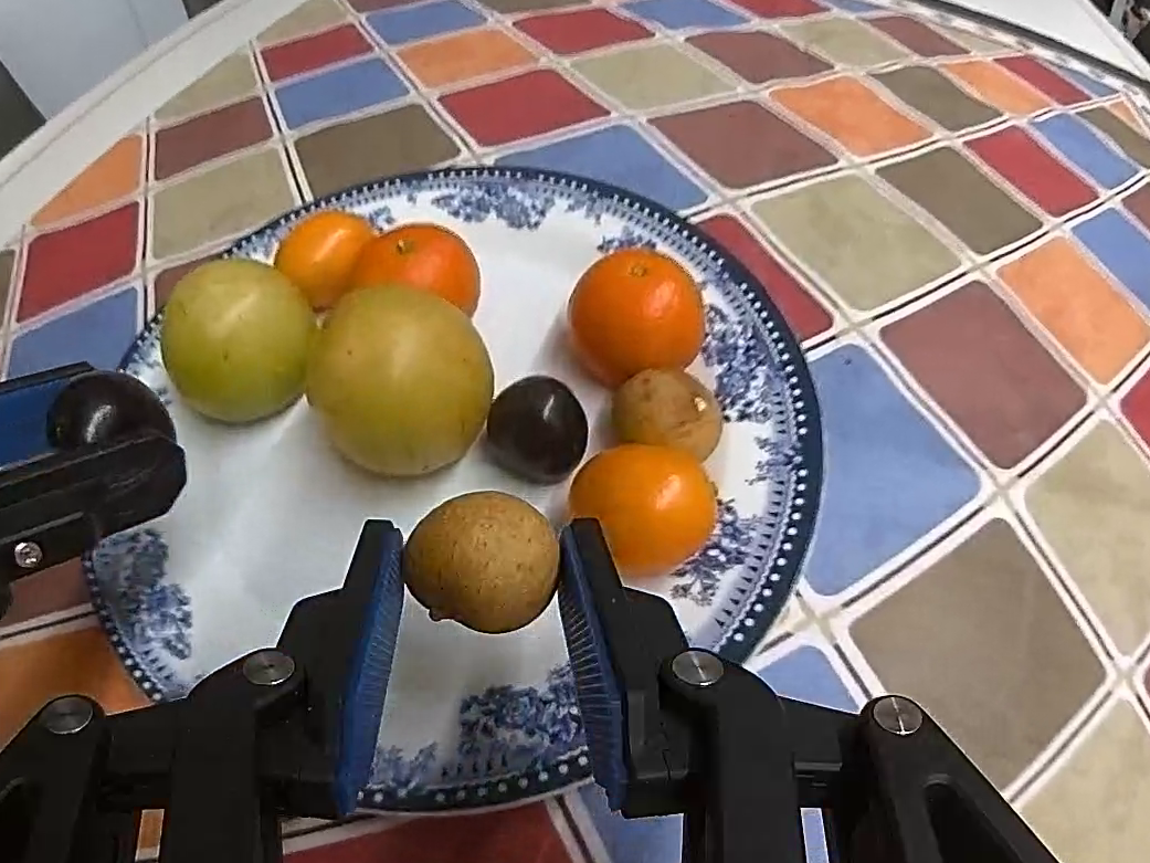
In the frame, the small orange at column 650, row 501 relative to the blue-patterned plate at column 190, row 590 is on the right.
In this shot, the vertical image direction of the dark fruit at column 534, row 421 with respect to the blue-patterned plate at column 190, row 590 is up.
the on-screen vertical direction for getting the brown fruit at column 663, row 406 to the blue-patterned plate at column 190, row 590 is down
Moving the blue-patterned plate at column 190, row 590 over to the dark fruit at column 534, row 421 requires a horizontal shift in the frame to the right.
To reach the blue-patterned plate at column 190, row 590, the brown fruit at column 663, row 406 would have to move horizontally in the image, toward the left.
